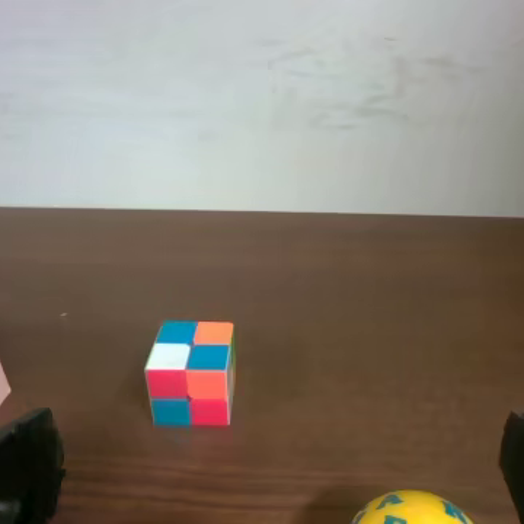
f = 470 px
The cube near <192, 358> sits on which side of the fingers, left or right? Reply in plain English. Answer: Relative to the end effector, the cube near <192, 358> falls on the left.
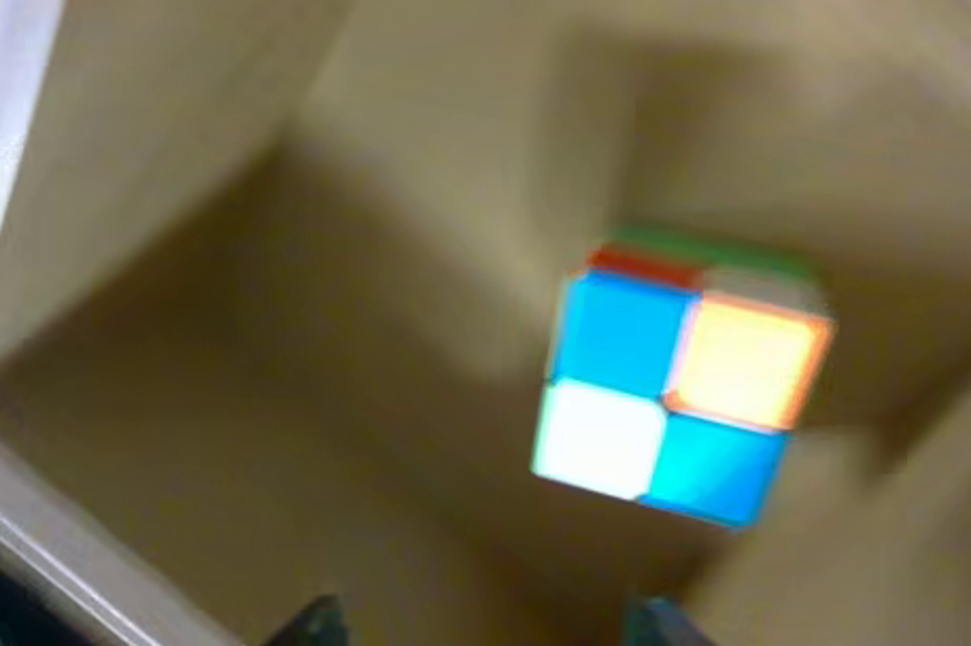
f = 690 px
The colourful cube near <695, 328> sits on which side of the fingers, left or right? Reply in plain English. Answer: Relative to the end effector, the colourful cube near <695, 328> falls on the right.
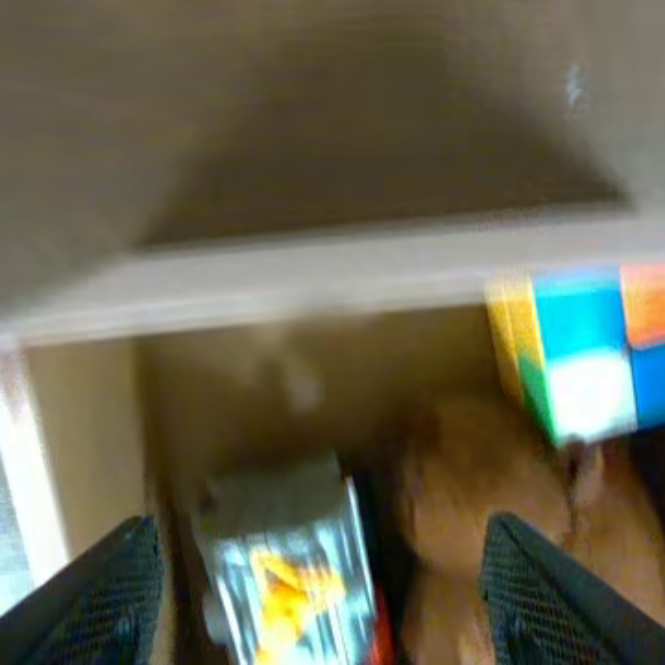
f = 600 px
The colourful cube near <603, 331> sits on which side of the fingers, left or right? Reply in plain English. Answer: Relative to the end effector, the colourful cube near <603, 331> falls on the right.
